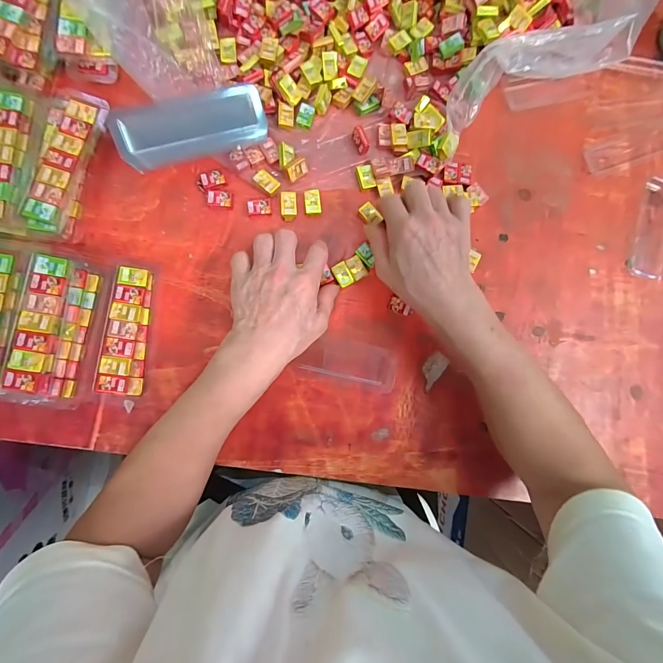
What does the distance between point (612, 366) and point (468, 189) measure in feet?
0.89

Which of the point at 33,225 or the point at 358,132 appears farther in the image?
the point at 358,132

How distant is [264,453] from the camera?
0.35 meters

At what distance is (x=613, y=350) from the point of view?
0.41 meters

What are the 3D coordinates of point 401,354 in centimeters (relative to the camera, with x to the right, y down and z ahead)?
(7.7, 2.5, 37.0)

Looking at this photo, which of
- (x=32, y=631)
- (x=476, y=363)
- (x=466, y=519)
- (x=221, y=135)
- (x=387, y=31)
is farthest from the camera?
(x=466, y=519)

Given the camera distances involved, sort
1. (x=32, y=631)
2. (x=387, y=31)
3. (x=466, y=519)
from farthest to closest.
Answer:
(x=466, y=519)
(x=387, y=31)
(x=32, y=631)

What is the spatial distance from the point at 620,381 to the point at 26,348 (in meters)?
0.62

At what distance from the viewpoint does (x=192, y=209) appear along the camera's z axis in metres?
0.36

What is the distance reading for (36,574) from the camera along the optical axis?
211 millimetres

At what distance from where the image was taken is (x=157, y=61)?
1.117 ft

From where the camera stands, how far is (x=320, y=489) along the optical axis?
32.0 centimetres

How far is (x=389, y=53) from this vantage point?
0.39m

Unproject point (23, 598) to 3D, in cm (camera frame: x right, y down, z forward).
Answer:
(-18.0, 15.6, 19.7)

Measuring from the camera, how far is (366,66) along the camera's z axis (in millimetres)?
391

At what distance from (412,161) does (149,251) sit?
0.30 meters

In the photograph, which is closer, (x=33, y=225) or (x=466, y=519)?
(x=33, y=225)

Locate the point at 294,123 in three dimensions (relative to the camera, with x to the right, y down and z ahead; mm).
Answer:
(-40, -229, 373)

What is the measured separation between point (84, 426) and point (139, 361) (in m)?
0.08

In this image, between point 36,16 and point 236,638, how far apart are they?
543 mm

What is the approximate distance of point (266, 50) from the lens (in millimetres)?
357

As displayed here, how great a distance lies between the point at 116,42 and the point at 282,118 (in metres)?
0.17
